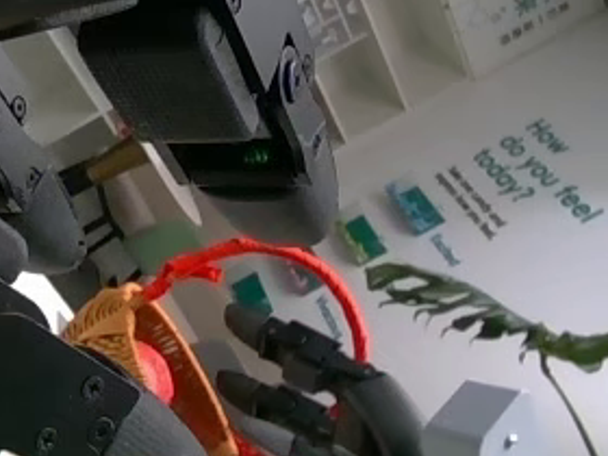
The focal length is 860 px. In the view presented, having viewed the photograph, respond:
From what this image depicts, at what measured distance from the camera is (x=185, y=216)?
3.241 metres

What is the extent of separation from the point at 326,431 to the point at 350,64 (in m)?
3.853

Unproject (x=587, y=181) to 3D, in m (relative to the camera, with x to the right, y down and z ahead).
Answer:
(1.104, -0.188, 3.569)

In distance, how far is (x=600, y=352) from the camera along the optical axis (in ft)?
6.934

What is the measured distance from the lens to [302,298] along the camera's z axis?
3758mm

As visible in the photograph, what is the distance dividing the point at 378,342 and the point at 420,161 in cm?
98.3

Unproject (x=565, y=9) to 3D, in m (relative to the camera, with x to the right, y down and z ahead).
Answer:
(1.221, -1.036, 4.231)

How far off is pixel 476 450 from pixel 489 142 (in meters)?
3.664

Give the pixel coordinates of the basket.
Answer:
(111, 331)

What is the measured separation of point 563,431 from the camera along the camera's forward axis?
291.0 centimetres

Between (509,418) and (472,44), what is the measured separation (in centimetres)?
397.6

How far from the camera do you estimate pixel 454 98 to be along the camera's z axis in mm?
4237

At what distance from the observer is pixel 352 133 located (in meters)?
4.407

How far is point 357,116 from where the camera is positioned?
4.384m

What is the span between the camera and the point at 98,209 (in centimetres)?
363.0
